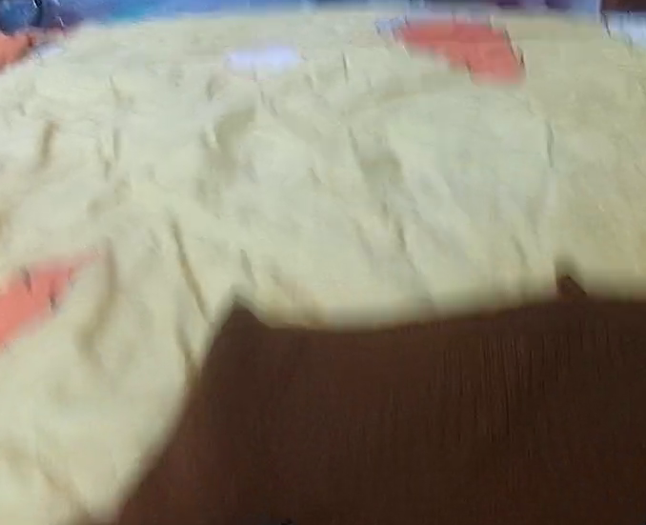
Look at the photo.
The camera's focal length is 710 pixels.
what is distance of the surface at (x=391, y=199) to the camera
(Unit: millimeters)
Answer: Roughly 315 millimeters from the viewpoint.
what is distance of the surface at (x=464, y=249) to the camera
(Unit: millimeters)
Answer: Roughly 278 millimeters from the viewpoint.
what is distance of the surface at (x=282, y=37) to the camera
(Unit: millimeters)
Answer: Roughly 548 millimeters from the viewpoint.
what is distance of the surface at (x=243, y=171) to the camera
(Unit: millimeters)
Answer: Roughly 347 millimeters from the viewpoint.
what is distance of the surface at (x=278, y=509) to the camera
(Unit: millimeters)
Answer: Roughly 172 millimeters from the viewpoint.
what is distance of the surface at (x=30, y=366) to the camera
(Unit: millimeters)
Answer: Roughly 239 millimeters from the viewpoint.
